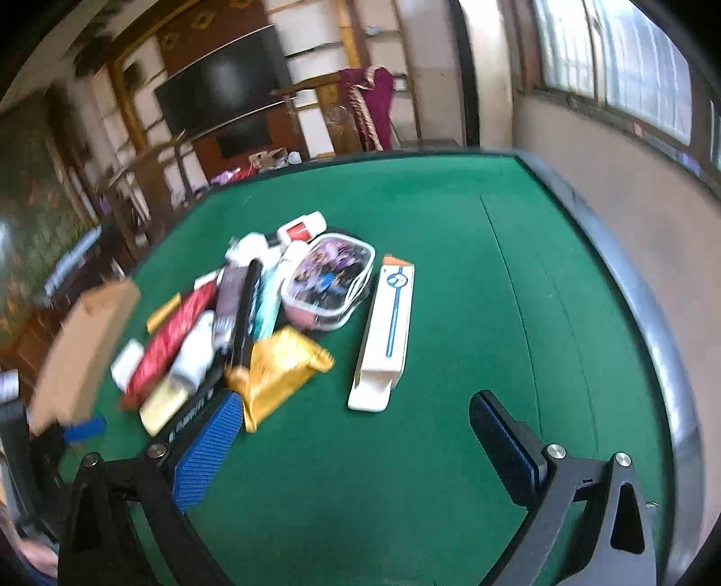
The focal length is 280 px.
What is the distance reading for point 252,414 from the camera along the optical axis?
0.600ft

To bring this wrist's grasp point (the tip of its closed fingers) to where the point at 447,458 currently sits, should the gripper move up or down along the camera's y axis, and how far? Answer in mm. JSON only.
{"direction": "down", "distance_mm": 60}

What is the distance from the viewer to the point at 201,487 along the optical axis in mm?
66

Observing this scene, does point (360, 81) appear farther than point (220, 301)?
Yes

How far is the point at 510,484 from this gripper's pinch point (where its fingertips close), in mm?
82

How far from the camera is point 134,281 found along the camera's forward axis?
0.434 m

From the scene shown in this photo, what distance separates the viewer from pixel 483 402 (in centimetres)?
9.7

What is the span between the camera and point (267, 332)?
234 millimetres

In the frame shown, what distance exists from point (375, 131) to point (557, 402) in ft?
3.900

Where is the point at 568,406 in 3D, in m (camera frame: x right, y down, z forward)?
(0.159, 0.070, 0.153)

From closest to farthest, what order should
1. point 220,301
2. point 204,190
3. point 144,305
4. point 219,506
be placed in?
point 219,506, point 220,301, point 144,305, point 204,190

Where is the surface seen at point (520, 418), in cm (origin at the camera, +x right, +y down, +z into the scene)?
(11.6, 7.5, 16.0)

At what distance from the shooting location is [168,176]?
214.7 centimetres

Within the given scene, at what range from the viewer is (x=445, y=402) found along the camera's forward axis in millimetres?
184

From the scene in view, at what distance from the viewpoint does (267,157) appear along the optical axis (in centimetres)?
190.6

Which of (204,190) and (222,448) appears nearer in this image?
(222,448)

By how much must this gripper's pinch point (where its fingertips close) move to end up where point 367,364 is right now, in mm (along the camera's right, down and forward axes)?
(7, 0, 62)

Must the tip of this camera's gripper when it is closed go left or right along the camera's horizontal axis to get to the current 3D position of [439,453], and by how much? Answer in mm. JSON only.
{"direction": "right", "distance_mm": 54}

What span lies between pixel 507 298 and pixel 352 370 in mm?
157

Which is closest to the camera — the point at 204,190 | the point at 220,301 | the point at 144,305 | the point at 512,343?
the point at 512,343

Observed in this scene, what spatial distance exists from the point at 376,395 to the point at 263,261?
0.192 metres

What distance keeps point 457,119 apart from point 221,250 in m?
2.105

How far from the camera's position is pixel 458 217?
0.336 meters

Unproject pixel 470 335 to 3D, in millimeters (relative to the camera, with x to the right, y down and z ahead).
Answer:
(95, 19, 217)

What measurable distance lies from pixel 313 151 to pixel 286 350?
2278mm

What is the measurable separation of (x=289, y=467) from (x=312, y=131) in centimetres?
233.3

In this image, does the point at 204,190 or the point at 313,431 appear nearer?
the point at 313,431
